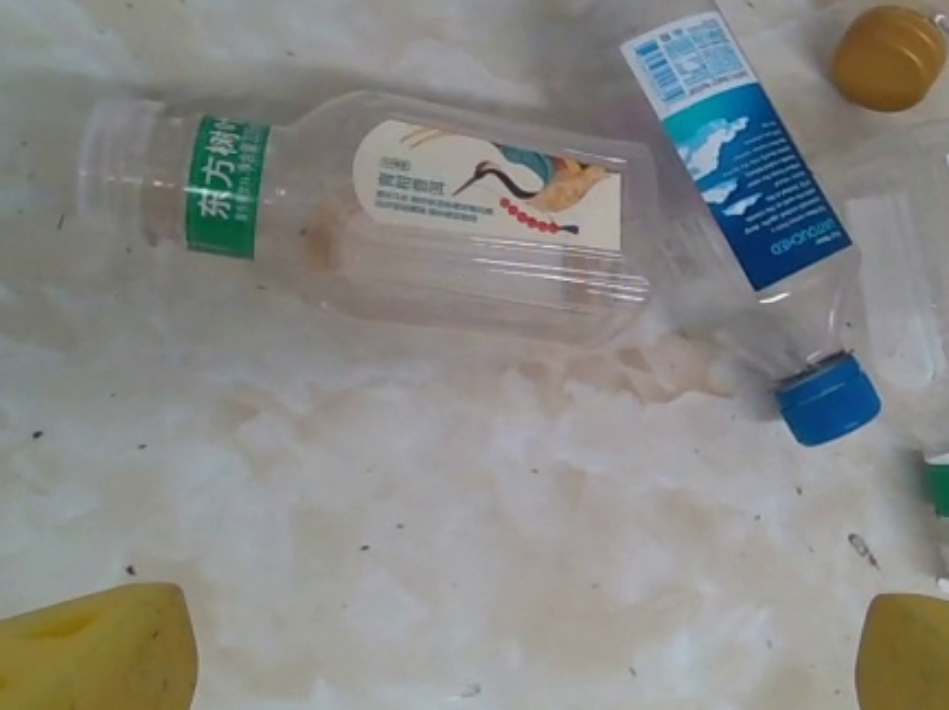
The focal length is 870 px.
Operator: If you cropped inward from the left edge of this photo, which would be cut off first, the blue-capped bottle at <757, 244> or the bird label at <426, 178>?
Robot: the bird label
Operator: With the origin at the green-and-white label at <224, 169> and x increasing to the left in the image, is the blue-capped bottle at <757, 244>'s x coordinate positive or negative?
Robot: negative
Operator: If the green-and-white label at <224, 169> slides left in the image, does the sideways gap between it and the bird label at <426, 178> get smaller?
Robot: no
